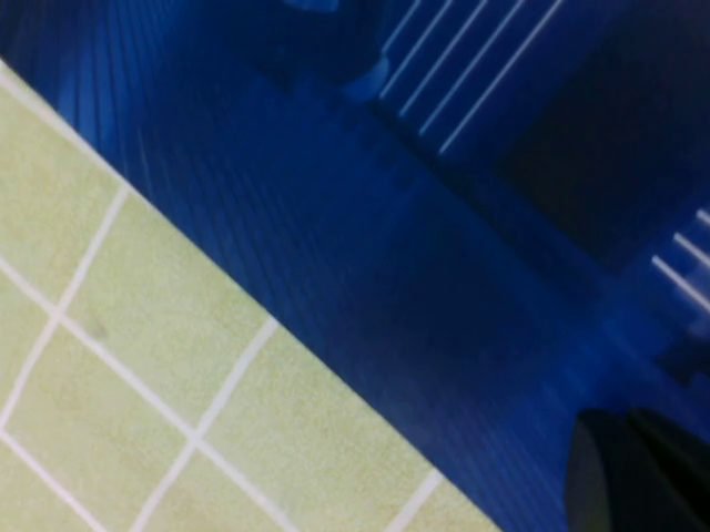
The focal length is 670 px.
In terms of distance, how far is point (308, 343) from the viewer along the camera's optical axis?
0.487 feet

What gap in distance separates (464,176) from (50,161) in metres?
0.102

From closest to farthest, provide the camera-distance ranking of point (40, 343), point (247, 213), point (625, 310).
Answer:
point (625, 310)
point (247, 213)
point (40, 343)

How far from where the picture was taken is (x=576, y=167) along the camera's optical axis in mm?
122

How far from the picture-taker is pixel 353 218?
0.139 meters

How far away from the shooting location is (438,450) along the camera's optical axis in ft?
0.466

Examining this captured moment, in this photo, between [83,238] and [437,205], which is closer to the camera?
[437,205]

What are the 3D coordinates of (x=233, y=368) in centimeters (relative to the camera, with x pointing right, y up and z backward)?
(-2.8, -2.1, -15.7)

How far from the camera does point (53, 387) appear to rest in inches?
6.85

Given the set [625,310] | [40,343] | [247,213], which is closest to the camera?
[625,310]

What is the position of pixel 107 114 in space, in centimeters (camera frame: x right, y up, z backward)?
(-5.7, 3.8, -15.7)

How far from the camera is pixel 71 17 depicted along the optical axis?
155 mm

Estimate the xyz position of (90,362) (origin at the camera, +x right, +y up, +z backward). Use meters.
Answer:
(-0.066, -0.021, -0.170)

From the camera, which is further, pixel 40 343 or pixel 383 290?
pixel 40 343

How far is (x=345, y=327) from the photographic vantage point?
14.4 centimetres

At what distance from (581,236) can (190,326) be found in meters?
0.090

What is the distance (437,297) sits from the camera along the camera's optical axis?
135 mm

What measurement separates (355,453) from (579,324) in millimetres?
57

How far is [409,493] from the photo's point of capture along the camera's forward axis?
0.147 m

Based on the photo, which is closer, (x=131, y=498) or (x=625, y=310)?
(x=625, y=310)

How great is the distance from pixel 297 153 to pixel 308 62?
0.060 ft

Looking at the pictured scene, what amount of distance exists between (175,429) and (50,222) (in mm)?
60

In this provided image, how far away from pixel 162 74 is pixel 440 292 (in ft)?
0.255
